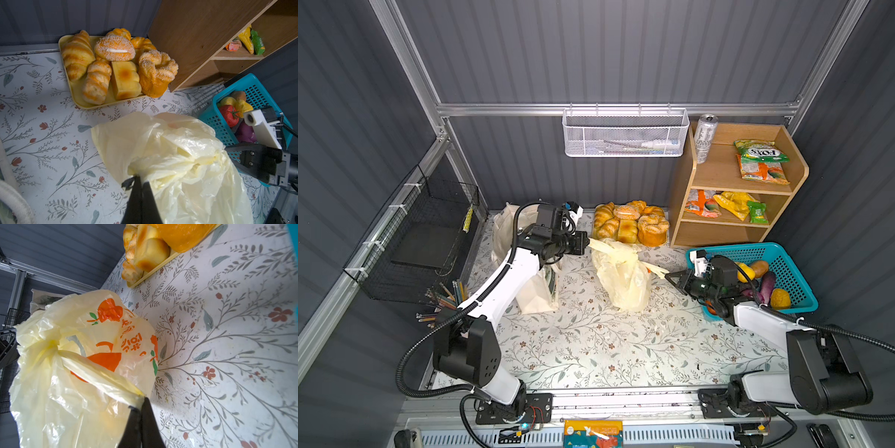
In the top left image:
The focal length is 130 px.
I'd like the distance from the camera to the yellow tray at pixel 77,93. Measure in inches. 12.2 inches
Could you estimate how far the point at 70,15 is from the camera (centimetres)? 31.9 centimetres
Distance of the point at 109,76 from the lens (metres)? 0.330 metres
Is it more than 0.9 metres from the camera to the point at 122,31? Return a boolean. false
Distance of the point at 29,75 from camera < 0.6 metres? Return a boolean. true
